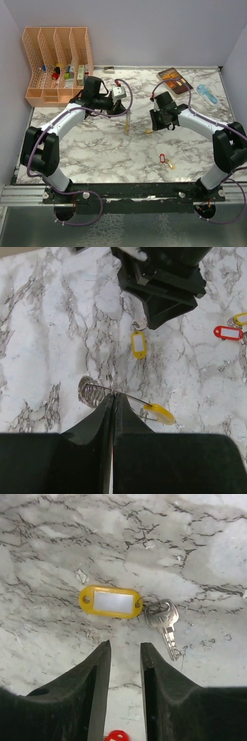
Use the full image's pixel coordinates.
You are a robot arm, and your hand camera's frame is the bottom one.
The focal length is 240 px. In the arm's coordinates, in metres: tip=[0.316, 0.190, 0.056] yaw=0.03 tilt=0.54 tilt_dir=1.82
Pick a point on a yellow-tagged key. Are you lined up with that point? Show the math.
Yellow-tagged key: at (110, 602)
Where the gripper would land: (133, 622)
Gap right in the image: about -0.018 m
Gap up in the image: about 0.017 m
Image right, in the arm's axes = (cos(yaw), sin(yaw)) = (cos(0.03), sin(0.03)) = (1.000, 0.030)
Image up, in the arm's axes = (-sin(yaw), cos(yaw)) = (-0.030, 1.000)
Move = gap right * image right + gap up * image up = -0.018 * (1.000, 0.030) + 0.017 * (-0.030, 1.000) = (-0.019, 0.016) m
New position = tip + move = (0.316, 0.190) + (-0.019, 0.016) = (0.297, 0.206) m
Distance to move = sqrt((-0.019)^2 + 0.016^2) = 0.025 m
Lined up (within 0.02 m)? 0.025 >= 0.02, so no
